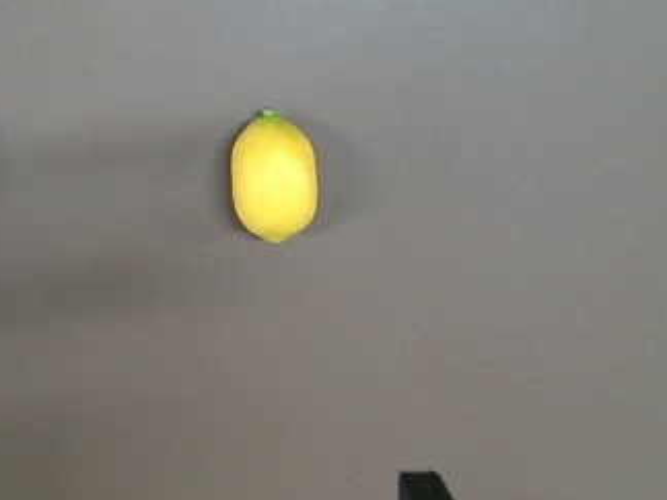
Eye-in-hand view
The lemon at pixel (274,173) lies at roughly 538 mm from the camera.
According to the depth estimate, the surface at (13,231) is 584 mm from the camera.
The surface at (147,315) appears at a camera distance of 612 mm.
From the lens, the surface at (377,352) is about 638 mm away.
